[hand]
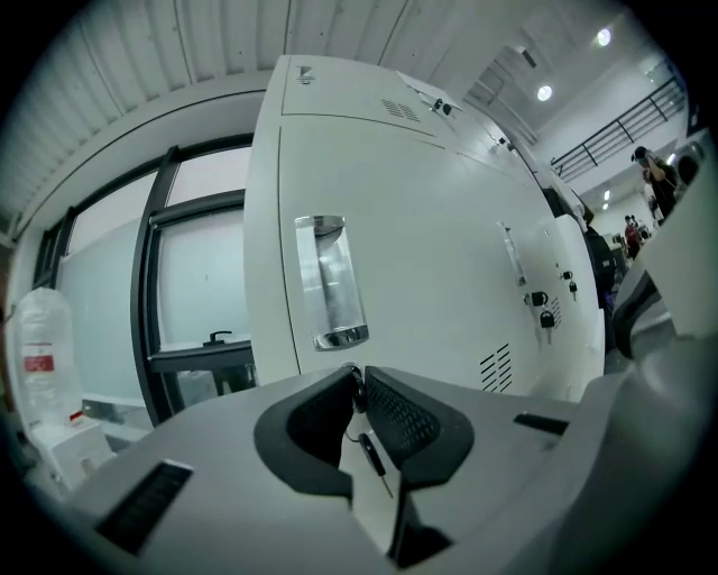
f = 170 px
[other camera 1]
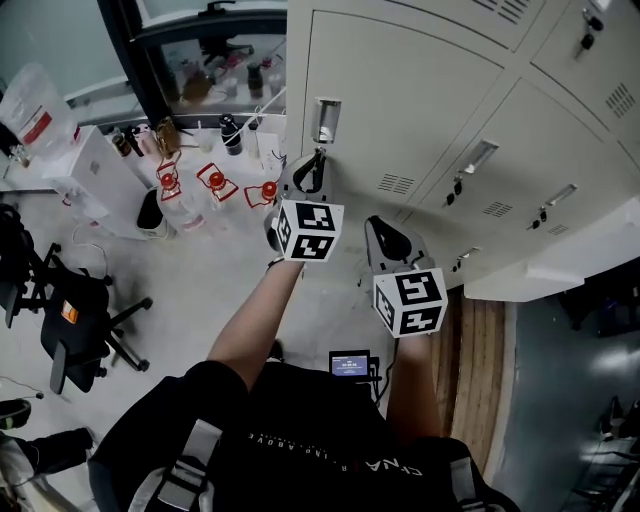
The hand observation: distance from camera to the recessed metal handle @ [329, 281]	13 cm
